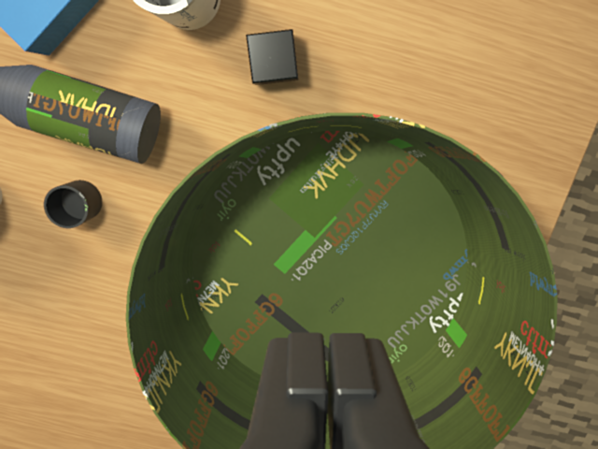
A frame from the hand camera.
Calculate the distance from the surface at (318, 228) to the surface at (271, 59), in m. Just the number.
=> 0.134
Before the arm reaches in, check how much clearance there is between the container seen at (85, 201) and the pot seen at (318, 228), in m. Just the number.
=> 0.070
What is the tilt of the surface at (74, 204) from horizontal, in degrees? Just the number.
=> 0
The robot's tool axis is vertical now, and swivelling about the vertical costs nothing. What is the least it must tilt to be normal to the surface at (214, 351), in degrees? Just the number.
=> 77
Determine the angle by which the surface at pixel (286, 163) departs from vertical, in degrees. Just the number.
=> 90
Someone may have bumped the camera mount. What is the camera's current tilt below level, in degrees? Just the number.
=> 76
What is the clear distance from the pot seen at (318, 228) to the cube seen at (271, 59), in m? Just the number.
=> 0.031
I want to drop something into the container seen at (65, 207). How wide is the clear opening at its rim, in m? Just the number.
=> 0.029
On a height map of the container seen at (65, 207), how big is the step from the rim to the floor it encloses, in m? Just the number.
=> 0.024
